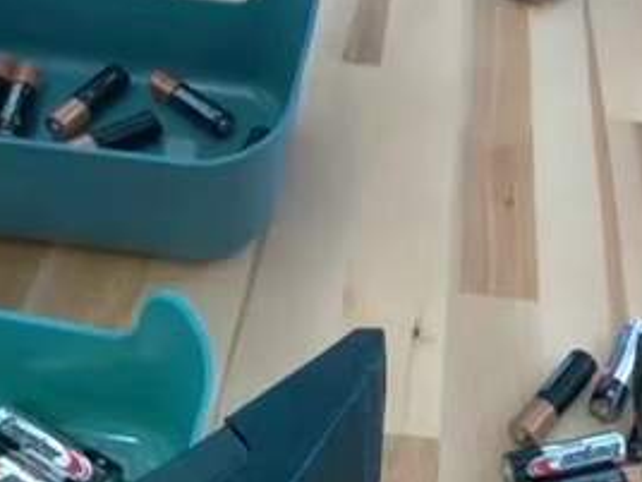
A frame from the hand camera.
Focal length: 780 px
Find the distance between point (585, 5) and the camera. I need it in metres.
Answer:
around 0.51 metres
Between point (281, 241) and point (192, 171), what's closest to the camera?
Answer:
point (192, 171)
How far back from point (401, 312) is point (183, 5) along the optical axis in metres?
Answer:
around 0.06 metres
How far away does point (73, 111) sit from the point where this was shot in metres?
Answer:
around 0.40 metres
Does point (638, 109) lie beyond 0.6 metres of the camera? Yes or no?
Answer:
no
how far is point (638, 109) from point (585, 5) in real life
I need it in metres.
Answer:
around 0.10 metres
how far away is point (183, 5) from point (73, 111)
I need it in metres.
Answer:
around 0.07 metres
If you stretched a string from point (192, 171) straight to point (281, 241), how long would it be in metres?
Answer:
around 0.08 metres
